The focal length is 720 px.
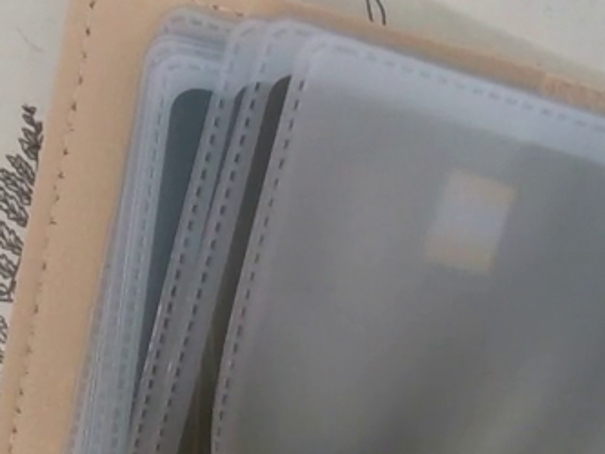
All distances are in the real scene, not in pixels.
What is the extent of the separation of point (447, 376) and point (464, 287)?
11mm

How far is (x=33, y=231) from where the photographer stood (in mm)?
101

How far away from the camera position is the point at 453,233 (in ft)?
0.276

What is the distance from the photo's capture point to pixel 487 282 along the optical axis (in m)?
0.085

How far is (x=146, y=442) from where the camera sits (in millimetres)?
91

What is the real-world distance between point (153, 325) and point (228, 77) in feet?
0.105

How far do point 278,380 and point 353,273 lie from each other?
0.052 ft

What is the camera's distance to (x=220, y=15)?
0.308 ft

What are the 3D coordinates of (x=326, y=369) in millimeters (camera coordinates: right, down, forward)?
(3, 17, 86)

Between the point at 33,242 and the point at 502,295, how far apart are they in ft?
0.210

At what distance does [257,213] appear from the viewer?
84 mm

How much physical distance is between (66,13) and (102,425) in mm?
55

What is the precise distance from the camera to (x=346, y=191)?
83mm

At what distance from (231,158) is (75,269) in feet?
0.105

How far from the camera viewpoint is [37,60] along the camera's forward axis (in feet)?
0.323

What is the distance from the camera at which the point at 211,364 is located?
87 mm

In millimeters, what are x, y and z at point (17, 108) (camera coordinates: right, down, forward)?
(-39, -16, 99)

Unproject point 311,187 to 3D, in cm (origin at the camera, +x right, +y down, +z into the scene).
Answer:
(0.1, -0.4, 8.3)
